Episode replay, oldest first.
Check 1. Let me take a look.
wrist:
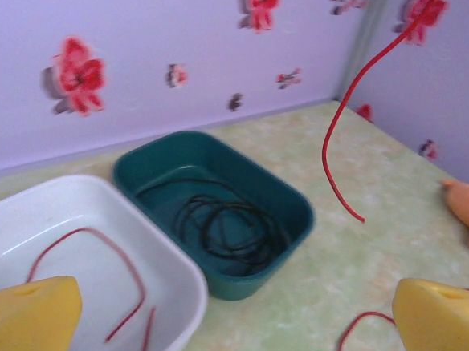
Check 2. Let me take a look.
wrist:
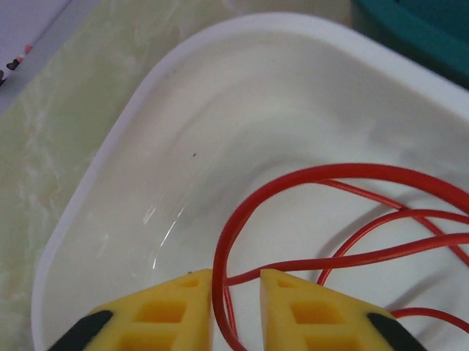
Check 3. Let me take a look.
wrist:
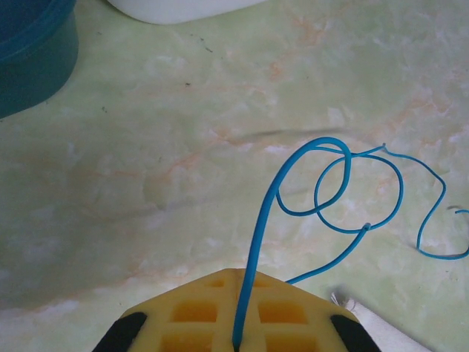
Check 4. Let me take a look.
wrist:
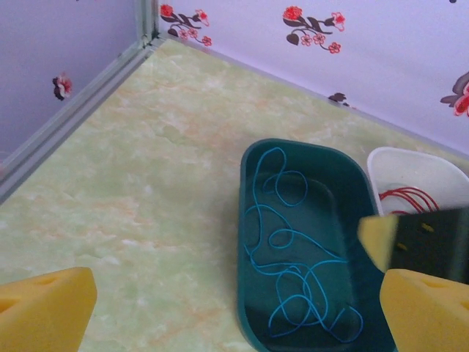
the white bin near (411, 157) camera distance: 41.4 centimetres
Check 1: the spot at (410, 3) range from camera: 61.9 centimetres
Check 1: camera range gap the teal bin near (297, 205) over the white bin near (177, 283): 7.3 centimetres
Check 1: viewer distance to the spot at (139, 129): 56.9 centimetres
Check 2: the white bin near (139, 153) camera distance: 11.1 centimetres
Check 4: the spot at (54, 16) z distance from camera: 37.4 centimetres
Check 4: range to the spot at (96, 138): 38.9 centimetres
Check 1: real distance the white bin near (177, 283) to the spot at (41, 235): 18.2 centimetres
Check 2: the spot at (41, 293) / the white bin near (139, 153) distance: 6.7 centimetres
